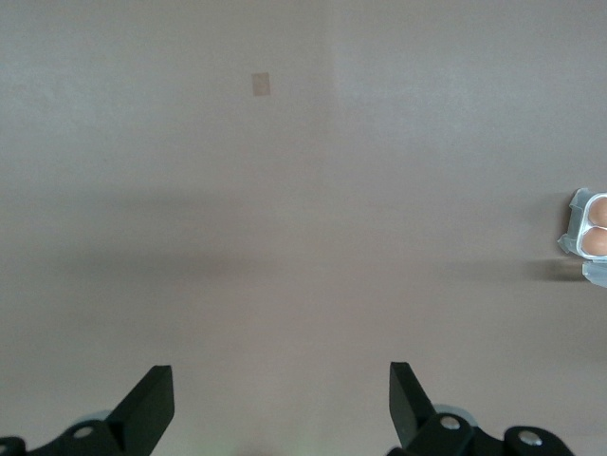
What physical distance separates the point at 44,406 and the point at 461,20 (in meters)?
0.89

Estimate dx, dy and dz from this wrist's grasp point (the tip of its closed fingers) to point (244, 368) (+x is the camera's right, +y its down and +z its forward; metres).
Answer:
(-0.094, 0.166, 0.452)

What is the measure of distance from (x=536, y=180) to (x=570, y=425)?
0.46 meters

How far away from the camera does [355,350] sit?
0.61 metres

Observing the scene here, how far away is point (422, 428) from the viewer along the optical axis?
4.18 inches

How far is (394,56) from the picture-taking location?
50.7cm

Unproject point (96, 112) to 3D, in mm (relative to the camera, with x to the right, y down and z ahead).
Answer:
(-297, -169, 516)

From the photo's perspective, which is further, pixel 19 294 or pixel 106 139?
pixel 19 294

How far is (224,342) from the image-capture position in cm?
60.5

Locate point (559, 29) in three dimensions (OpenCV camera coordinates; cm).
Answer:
(34.9, -27.9, 50.4)

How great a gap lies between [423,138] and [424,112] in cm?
3.6

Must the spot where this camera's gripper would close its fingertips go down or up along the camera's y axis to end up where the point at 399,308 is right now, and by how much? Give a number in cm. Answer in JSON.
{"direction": "down", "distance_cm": 6.1}

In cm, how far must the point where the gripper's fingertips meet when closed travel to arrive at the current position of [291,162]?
40.8

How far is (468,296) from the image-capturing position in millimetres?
595

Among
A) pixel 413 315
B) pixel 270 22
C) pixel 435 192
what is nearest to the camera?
pixel 270 22

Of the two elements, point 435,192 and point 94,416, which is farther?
point 94,416

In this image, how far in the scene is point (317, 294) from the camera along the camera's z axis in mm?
588

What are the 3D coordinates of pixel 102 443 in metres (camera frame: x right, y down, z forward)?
(-0.055, 0.057, 0.099)

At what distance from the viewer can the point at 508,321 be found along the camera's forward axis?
607 mm

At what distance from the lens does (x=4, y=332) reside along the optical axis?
0.59 metres

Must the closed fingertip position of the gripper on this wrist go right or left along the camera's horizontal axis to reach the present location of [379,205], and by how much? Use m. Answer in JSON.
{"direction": "right", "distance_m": 0.121}

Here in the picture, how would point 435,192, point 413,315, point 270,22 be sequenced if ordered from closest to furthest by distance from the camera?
point 270,22 → point 435,192 → point 413,315

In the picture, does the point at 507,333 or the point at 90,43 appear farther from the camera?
the point at 507,333

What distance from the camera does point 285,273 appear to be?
0.58 meters

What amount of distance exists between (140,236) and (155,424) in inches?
18.66

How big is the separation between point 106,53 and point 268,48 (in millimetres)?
222

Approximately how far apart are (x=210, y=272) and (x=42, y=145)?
0.30m
